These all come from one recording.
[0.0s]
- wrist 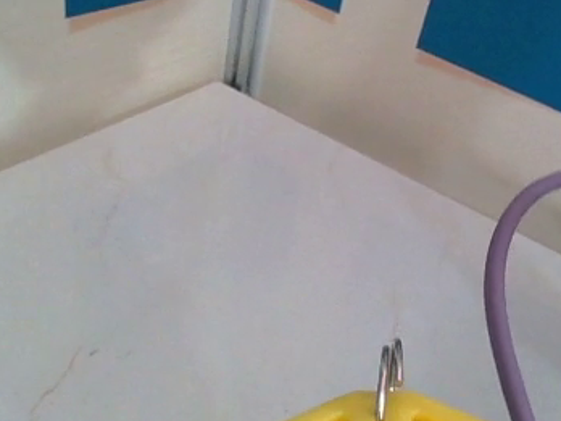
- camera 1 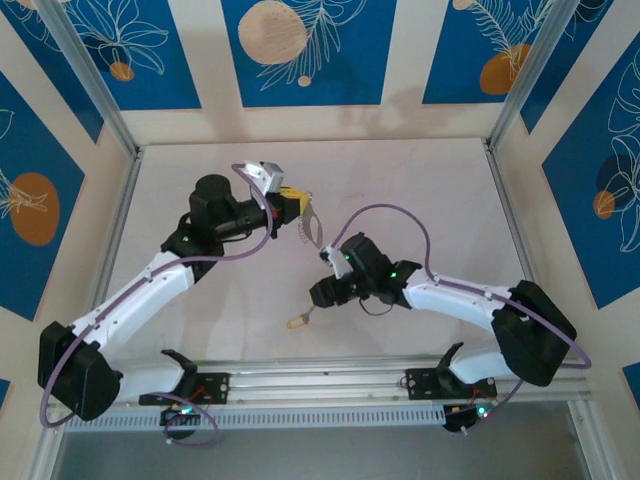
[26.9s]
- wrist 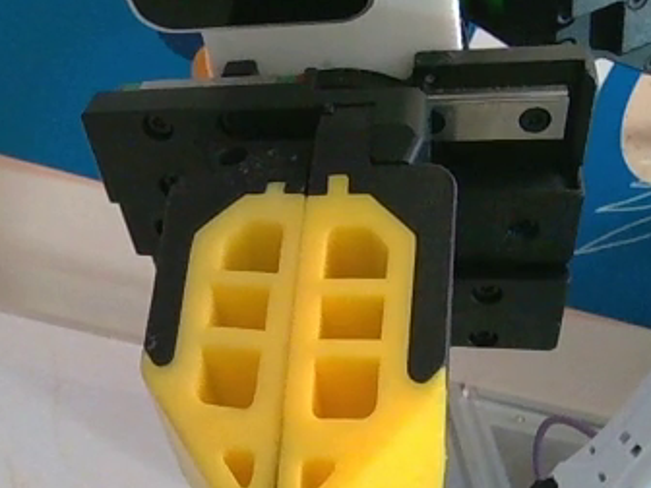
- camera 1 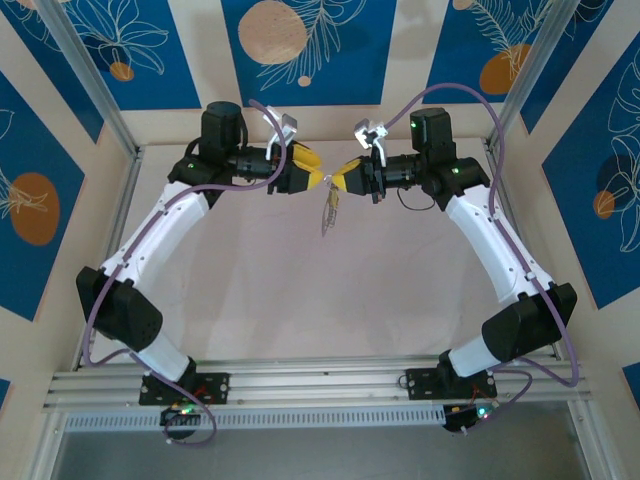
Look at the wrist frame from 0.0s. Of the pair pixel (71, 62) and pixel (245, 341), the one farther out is pixel (71, 62).
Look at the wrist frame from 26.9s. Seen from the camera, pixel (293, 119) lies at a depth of 0.150 meters.
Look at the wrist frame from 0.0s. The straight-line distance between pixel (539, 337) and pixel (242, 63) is 0.537 meters.
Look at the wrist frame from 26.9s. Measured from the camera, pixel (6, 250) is 0.732 meters away.
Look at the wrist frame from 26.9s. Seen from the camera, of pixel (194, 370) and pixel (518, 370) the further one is pixel (518, 370).
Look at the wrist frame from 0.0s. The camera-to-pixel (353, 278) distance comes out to 0.595 meters.
